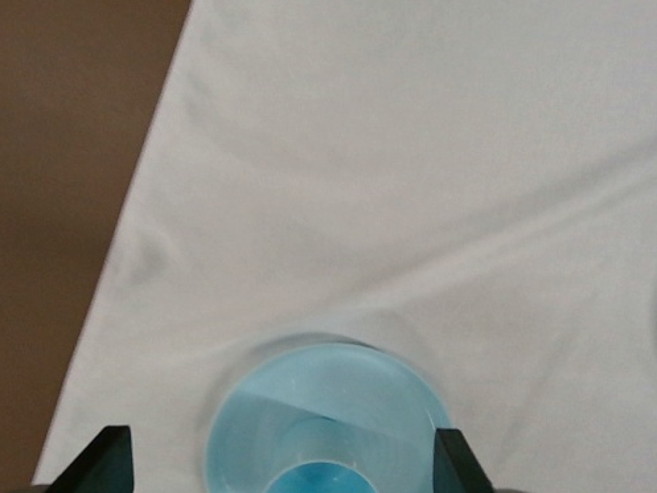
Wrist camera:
Work out how far the spot at (74,313) is from the camera's viewpoint. Report lengths in millimetres. Answer: roughly 363 mm
distance the spot at (78,403) and the spot at (74,313)
Report lengths in millimetres. Answer: roughly 68 mm
Camera-to-spot at (553,406) range? Report lengths in millimetres. Answer: roughly 391 mm
Can you tell how far the spot at (352,377) is from the camera? Report lengths in millimetres. Answer: roughly 375 mm
what is distance of the spot at (303,358) to the camera
Report lengths in millimetres. Answer: roughly 372 mm
What is the depth value of the spot at (224,253)? Report lengths in millimetres. Answer: roughly 365 mm
Check whether the distance from the camera to the spot at (78,403) exceeds 200 mm. Yes or no? Answer: yes
